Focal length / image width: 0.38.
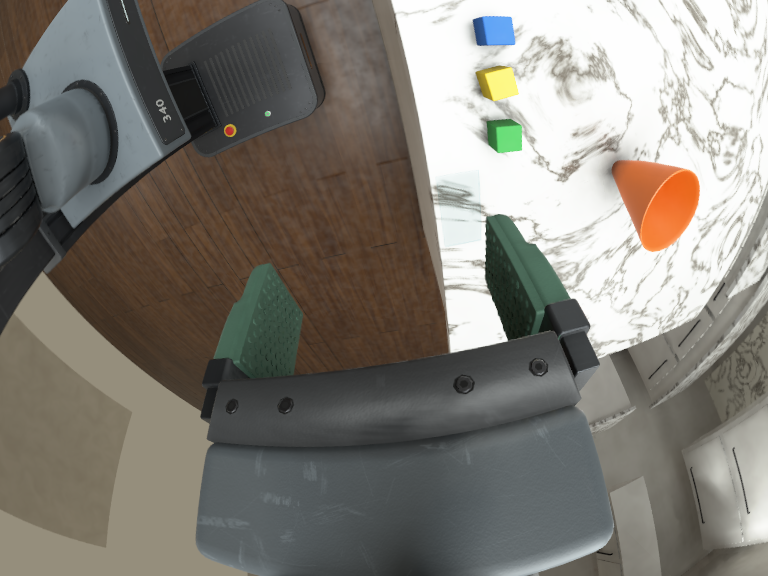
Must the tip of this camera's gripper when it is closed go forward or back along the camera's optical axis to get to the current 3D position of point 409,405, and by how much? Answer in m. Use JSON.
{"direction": "back", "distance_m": 0.072}

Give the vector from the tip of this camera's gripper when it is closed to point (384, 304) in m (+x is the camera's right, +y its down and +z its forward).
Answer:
(0.004, 0.113, 1.720)

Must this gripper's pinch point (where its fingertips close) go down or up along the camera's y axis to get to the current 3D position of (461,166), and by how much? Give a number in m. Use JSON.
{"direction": "up", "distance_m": 0.150}

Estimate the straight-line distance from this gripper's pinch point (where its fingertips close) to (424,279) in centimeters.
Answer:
159.9

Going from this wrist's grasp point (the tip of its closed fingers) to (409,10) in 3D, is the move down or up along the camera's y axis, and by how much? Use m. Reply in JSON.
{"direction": "up", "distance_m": 0.285}

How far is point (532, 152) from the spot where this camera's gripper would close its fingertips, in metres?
0.33

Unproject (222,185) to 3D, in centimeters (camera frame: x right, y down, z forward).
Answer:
(-78.2, -49.6, 119.6)

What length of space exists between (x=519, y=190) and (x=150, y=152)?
1.626 feet

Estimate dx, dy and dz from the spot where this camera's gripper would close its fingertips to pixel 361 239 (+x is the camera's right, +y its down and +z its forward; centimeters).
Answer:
(-11.6, -24.3, 135.5)

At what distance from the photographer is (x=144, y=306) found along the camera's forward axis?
1.77m

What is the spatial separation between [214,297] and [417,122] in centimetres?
186.3

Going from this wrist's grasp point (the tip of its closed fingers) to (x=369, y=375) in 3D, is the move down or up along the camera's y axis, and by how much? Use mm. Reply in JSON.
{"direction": "down", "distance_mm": 29}

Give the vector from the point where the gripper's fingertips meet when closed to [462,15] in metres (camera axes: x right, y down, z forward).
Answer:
(0.086, -0.288, 0.077)

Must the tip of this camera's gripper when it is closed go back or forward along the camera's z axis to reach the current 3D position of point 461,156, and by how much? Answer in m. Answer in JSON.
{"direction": "forward", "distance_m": 0.205}

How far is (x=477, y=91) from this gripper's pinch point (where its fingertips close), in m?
0.29

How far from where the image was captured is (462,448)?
5.0 cm

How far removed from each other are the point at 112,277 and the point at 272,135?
1.76 metres

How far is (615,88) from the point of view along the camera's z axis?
0.24 meters

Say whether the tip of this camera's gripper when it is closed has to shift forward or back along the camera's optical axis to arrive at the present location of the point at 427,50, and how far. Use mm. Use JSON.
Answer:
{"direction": "forward", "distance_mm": 110}

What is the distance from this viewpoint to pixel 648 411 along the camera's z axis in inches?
83.03
